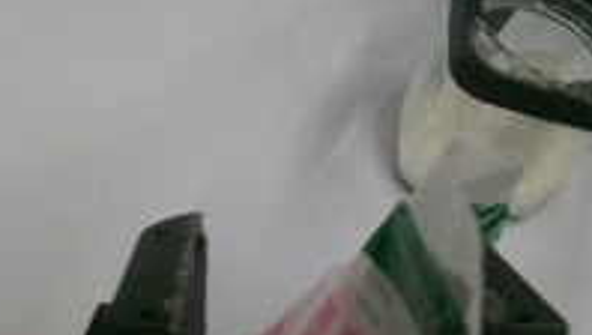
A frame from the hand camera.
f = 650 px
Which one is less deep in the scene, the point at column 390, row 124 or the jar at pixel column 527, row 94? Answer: the jar at pixel column 527, row 94
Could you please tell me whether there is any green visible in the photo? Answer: Yes, there is some green on the packet near the bottom.
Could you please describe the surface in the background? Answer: A plain, pale grey or white surface
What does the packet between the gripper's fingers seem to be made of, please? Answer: It seems to be made of thin, flexible plastic.
